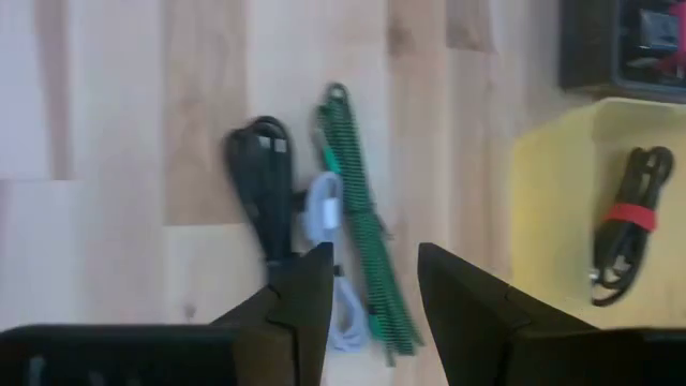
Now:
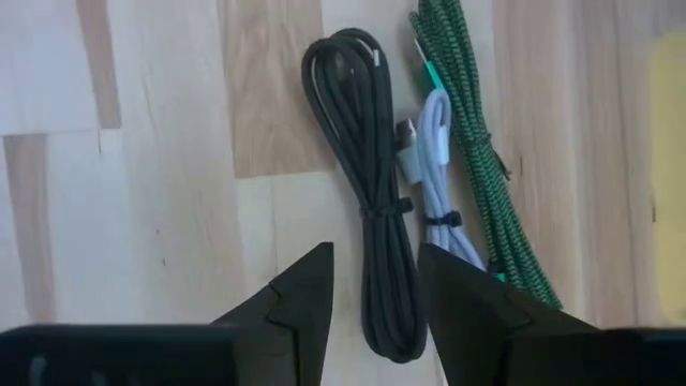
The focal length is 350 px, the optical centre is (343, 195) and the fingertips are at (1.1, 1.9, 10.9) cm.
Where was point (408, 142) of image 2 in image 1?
[307, 206]
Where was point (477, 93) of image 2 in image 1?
[363, 172]
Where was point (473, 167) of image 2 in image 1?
[358, 231]
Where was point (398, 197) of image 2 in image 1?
[293, 250]
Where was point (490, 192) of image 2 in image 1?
[371, 251]
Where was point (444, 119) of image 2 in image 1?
[333, 192]
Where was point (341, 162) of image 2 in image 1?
[249, 217]
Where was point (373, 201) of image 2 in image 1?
[269, 254]
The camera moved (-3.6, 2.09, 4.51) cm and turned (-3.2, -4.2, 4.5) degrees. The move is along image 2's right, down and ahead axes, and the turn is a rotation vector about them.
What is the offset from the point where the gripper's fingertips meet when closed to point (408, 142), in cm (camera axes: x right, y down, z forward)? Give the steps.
In image 1: (307, 206)
Lens distortion: small
With the camera's turn undone = (307, 206) rotated by (3.2, 4.2, -4.5) degrees = (333, 188)
Parallax in x = 333 - 408 = -75 px
Pixels from centre = 333 - 343 = -10 px
Depth = (focal length * move right - pixels from centre * move ahead) / parallax = (350 * (-3.6) - (-10) * 4.51) / (-75) = (-1260 - (-45.1)) / (-75) = -1214.9 / (-75) = 16.2 cm
Right of the camera = (x - centre x) * depth / focal length = (408 - 343) * 16.2 / 350 = 3.0 cm
Down from the camera = (y - centre y) * depth / focal length = (142 - 195) * 16.2 / 350 = -2.5 cm
Offset = (right, down, depth) - fingertips = (3.0, -2.5, 16.2) - (1.1, 1.9, 10.9) = (1.9, -4.4, 5.3) cm
Between the fingers? no
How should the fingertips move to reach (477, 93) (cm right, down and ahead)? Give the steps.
In image 1: (363, 172)
Lens distortion: small
With the camera's turn undone = (363, 172) rotated by (3.2, 4.2, -4.5) degrees = (386, 150)
Parallax in x = 386 - 477 = -91 px
Pixels from centre = 386 - 343 = 43 px
Depth = (focal length * move right - pixels from centre * move ahead) / parallax = (350 * (-3.6) - 43 * 4.51) / (-91) = (-1260 - 193.93) / (-91) = -1453.93 / (-91) = 16.0 cm
Right of the camera = (x - centre x) * depth / focal length = (477 - 343) * 16.0 / 350 = 6.1 cm
Down from the camera = (y - centre y) * depth / focal length = (93 - 195) * 16.0 / 350 = -4.7 cm
Offset = (right, down, depth) - fingertips = (6.1, -4.7, 16.0) - (1.1, 1.9, 10.9) = (5.0, -6.6, 5.1) cm
Between the fingers? no
